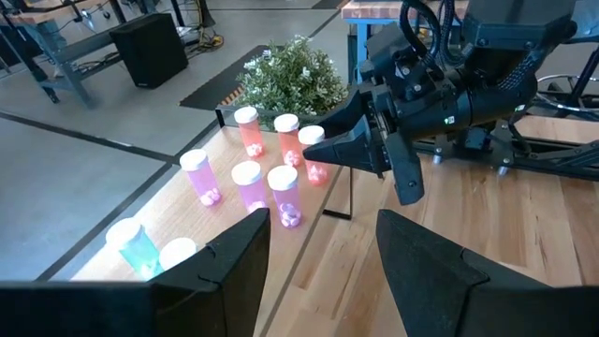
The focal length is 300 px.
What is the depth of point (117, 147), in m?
2.273
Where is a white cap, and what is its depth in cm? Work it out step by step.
Location: (284, 173)
Edges: (268, 177), (297, 177)
Apparent size = 297 - 268 = 29 px
Actual size ≈ 2.6 cm
Depth = focal length × actual size / apparent size = 300 × 2.6 / 29 = 26.9 cm
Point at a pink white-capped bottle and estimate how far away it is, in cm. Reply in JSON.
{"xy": [246, 113], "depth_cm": 36.0}
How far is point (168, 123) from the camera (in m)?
2.467
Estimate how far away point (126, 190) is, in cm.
187.5
